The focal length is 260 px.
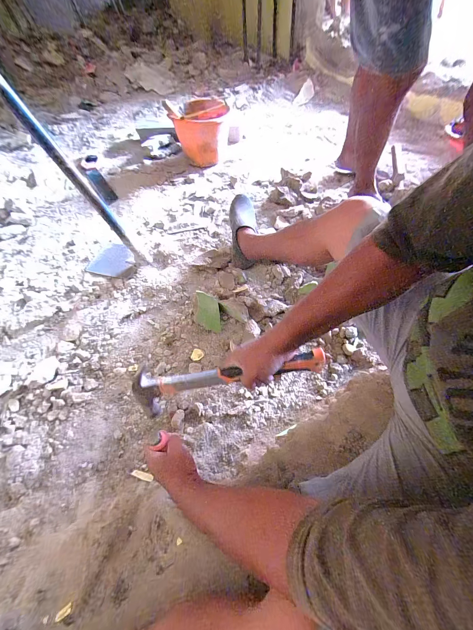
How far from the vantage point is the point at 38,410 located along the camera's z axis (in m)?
0.686

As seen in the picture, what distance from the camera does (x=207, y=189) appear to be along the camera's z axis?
1.206m

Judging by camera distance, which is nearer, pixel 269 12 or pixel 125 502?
pixel 125 502

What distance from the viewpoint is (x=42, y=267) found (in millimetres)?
1009

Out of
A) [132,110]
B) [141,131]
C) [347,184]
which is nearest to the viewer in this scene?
[347,184]

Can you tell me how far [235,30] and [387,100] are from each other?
1.447 m

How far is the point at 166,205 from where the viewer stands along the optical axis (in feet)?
3.869

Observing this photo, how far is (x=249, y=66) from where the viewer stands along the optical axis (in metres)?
1.931

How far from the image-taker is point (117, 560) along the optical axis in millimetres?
428

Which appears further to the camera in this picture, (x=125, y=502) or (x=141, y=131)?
(x=141, y=131)

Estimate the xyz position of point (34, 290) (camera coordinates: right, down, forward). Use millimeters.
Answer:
(-739, -89, 939)

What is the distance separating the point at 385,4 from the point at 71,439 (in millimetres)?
1246

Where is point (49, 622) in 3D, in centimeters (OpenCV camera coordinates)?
(-27.6, 45.5, 38.0)

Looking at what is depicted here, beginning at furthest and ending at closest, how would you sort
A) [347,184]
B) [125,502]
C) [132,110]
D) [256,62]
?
[256,62] → [132,110] → [347,184] → [125,502]

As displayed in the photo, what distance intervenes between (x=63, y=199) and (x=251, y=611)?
1.598 meters

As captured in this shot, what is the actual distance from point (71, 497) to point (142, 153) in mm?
1522

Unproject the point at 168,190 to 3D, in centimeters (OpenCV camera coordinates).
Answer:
(-32.5, -60.2, 123.4)

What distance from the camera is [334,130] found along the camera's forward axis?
142.8 centimetres

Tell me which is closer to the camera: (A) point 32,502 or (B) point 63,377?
(A) point 32,502

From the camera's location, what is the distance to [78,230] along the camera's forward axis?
43.54 inches

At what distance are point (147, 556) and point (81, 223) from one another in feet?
3.908

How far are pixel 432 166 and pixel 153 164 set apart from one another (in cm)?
135.7

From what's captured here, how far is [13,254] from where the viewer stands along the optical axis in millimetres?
1072
